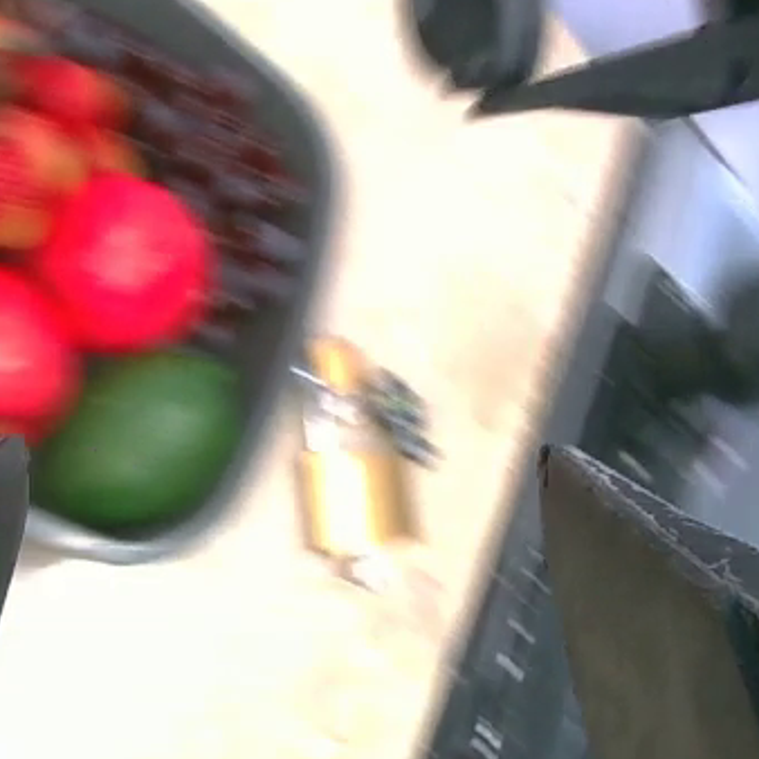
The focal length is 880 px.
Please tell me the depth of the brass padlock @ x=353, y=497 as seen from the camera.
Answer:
~48.2 cm
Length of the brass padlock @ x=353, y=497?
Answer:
~12.2 cm
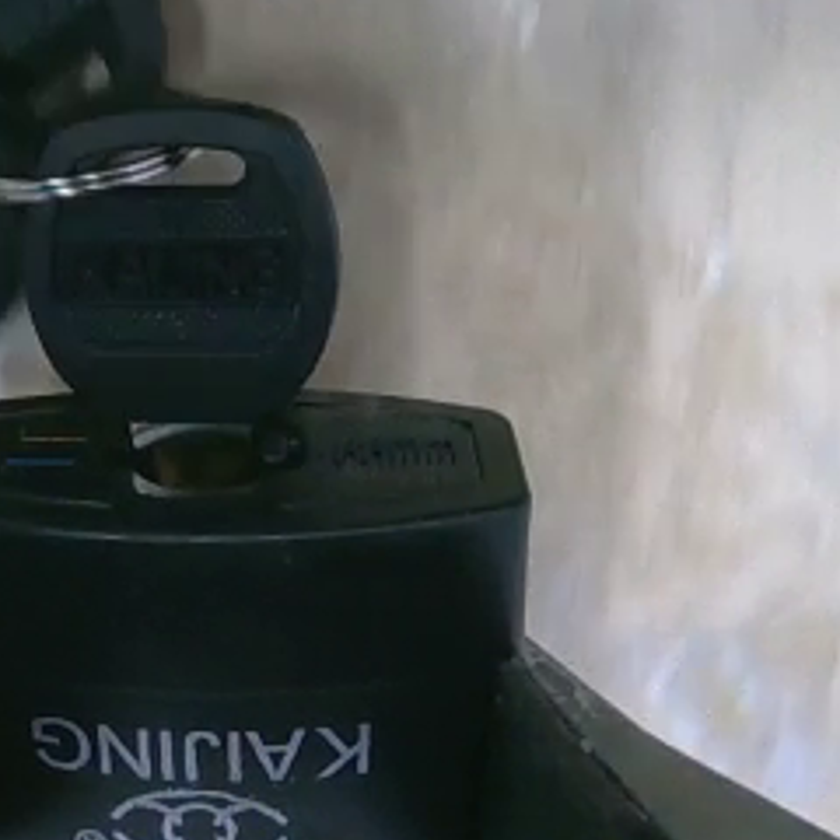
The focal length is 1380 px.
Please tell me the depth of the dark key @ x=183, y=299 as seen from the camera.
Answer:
~11.4 cm
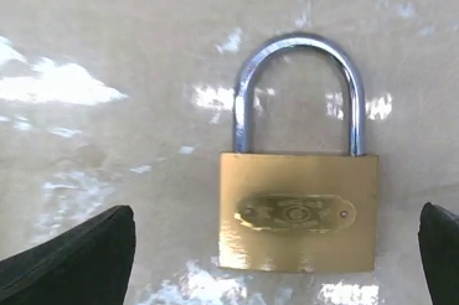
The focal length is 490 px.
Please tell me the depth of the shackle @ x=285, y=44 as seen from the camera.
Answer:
~20.7 cm
